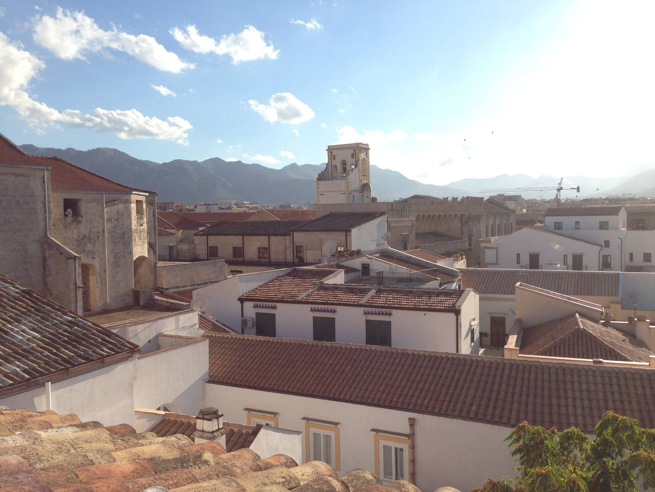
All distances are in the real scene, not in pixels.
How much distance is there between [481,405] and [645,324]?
11.8 meters

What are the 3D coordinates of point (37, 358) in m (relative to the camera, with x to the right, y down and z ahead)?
(-4.34, 1.68, 7.50)

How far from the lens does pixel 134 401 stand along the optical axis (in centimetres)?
1266

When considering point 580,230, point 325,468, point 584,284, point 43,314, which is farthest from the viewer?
point 580,230

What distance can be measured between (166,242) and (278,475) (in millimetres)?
36627

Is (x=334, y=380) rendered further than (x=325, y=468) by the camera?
Yes

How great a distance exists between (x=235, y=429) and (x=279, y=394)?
3.16m

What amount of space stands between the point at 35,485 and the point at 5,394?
14.3 feet

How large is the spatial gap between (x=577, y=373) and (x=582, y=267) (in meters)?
32.7

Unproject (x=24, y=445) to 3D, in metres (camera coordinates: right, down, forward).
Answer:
(-2.59, 1.70, 4.29)

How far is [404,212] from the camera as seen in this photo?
4194cm

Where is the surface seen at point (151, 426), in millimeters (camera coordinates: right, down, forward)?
(-3868, 3966, 11047)

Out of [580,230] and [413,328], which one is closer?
[413,328]

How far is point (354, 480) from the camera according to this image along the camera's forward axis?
15.4ft

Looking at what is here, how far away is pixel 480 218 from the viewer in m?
59.0

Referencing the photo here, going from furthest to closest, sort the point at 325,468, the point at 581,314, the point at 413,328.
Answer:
the point at 581,314, the point at 413,328, the point at 325,468

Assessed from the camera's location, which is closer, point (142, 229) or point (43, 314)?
point (43, 314)

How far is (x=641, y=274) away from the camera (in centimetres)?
2772

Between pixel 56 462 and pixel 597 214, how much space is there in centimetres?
5087

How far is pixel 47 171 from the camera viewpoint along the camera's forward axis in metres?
17.1

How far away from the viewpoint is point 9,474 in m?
3.41

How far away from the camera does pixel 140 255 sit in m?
24.1

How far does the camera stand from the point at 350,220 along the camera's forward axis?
113ft
